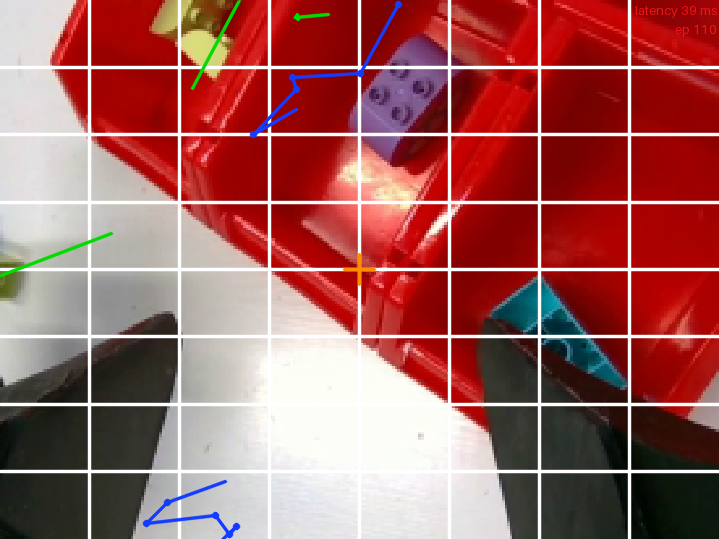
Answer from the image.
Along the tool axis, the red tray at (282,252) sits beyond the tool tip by 125 millimeters.
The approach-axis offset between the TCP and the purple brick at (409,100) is 166 millimeters.
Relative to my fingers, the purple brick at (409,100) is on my right.
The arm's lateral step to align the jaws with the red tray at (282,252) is 30 millimeters left.
